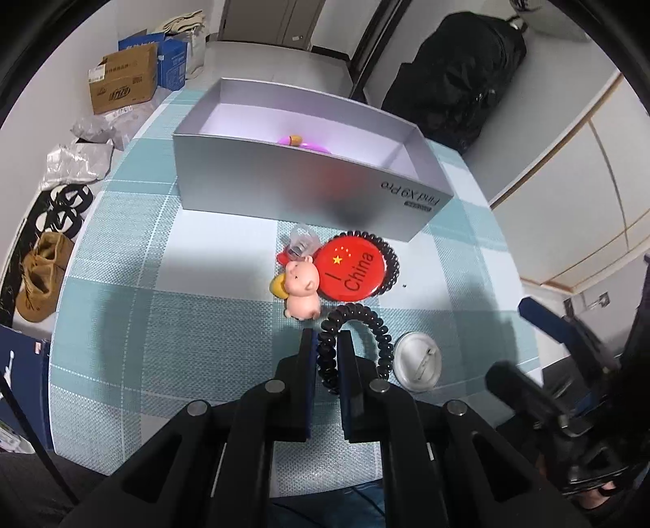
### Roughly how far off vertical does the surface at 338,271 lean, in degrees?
about 69 degrees

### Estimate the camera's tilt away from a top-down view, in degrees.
about 34 degrees

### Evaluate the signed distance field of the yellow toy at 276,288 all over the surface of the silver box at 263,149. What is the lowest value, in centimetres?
about 4.4 cm

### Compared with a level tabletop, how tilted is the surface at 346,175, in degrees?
about 89 degrees

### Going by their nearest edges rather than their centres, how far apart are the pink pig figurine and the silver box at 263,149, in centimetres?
about 3.9 cm

